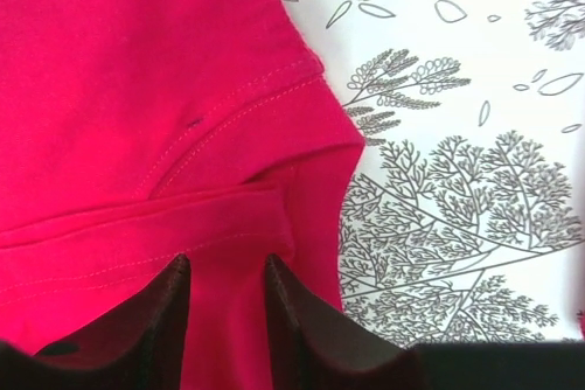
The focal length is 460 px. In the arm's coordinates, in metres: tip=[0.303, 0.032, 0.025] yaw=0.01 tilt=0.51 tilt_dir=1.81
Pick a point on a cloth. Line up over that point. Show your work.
Cloth: at (96, 101)
Going straight down, the gripper lands at: (231, 248)
Error right in the image ≈ -0.044 m
Error up in the image ≈ 0.049 m
Image right, in the arm's axes = (cos(yaw), sin(yaw)) = (cos(0.01), sin(0.01)) = (1.000, 0.010)
Image up, in the arm's axes = (-sin(yaw), cos(yaw)) = (-0.010, 1.000)
Move = error right × image right + error up × image up = -0.044 × (1.000, 0.010) + 0.049 × (-0.010, 1.000) = (-0.044, 0.049) m
New position = tip + move = (0.303, 0.032) + (-0.044, 0.049) = (0.259, 0.081) m
Length of the move = √((-0.044)² + 0.049²) = 0.066 m
Lined up before the move (within 0.02 m)? 0.066 ≥ 0.02, so no
